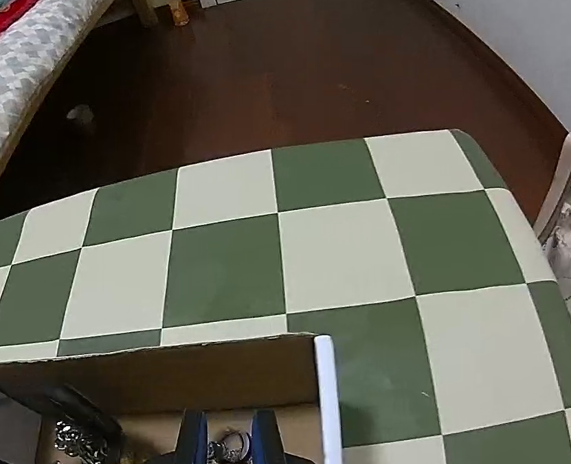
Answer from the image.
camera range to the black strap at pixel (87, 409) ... 17.5 cm
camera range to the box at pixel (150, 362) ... 16.6 cm
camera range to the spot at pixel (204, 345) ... 15.8 cm
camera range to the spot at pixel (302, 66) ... 135.2 cm
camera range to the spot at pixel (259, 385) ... 18.5 cm
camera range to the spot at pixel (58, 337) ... 25.2 cm
